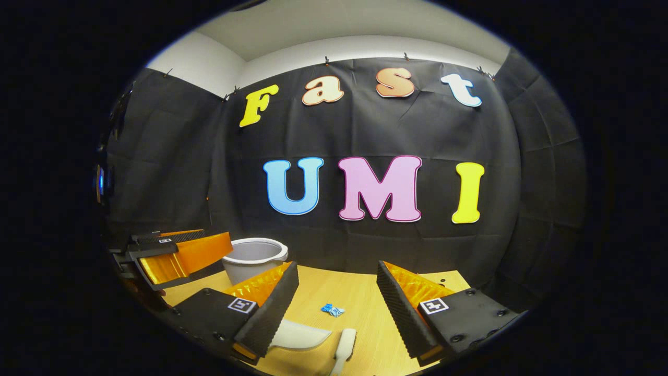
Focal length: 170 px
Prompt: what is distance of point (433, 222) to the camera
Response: 61.8 cm.

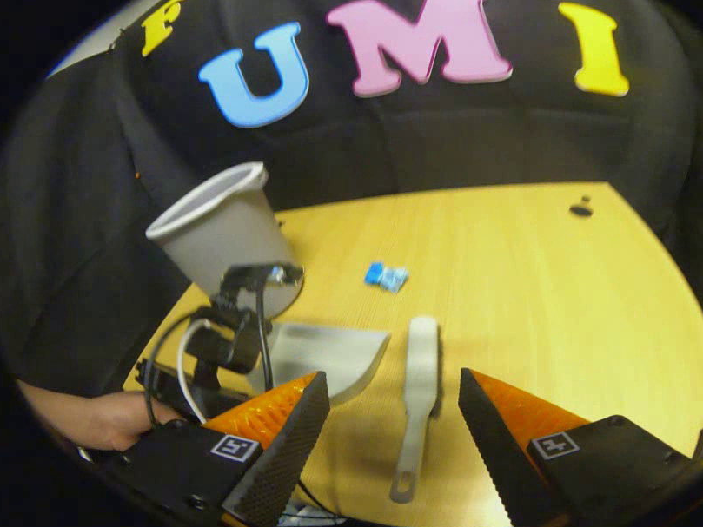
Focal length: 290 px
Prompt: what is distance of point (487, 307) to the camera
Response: 37.4 cm.

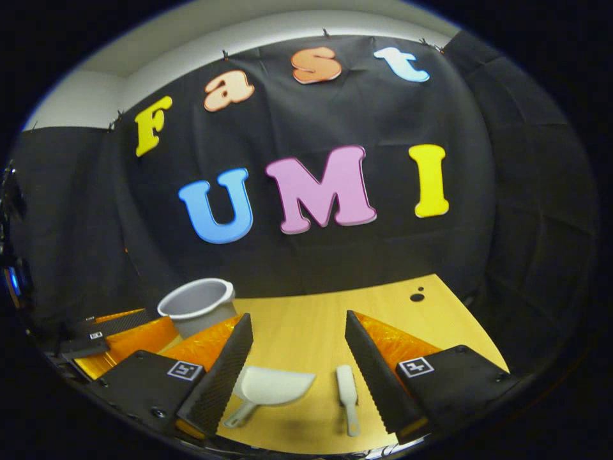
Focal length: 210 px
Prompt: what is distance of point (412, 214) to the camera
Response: 61.9 cm.

